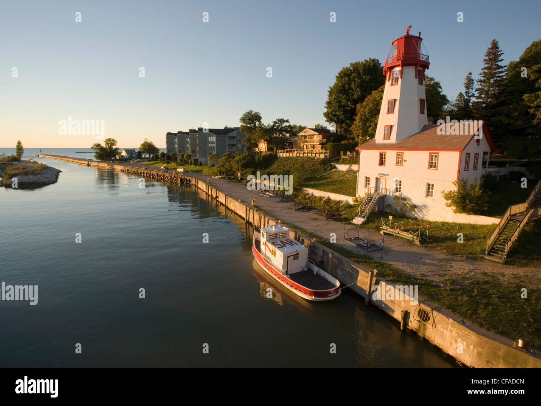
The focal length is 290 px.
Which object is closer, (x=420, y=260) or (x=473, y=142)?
(x=420, y=260)

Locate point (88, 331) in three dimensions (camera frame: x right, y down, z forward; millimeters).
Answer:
(-11214, 7922, 17615)

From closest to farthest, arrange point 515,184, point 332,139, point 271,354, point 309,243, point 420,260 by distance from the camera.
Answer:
point 271,354 → point 420,260 → point 309,243 → point 515,184 → point 332,139

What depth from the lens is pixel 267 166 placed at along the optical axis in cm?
7175

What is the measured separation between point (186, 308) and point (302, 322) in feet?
26.5

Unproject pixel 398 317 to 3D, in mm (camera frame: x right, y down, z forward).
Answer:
(7946, 7140, 17801)

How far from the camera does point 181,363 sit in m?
15.1

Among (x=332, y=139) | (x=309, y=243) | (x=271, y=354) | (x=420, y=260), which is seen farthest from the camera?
(x=332, y=139)

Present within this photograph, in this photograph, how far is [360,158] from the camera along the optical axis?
36.3m

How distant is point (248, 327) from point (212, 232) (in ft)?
66.9

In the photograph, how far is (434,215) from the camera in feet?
95.6

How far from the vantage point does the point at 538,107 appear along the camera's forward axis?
35107 mm

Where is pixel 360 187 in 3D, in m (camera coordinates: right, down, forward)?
(11.51, -1.99, 36.59)

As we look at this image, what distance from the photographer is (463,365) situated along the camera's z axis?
14.4 metres

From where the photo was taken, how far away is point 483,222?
25780 millimetres

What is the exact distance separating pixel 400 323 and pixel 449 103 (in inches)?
2644

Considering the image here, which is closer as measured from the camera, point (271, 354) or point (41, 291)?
point (271, 354)

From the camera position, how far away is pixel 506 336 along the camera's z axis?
1344cm

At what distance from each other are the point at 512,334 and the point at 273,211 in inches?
1101

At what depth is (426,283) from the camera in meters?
18.3

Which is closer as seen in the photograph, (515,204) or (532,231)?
(532,231)

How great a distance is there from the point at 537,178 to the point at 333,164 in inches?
1158
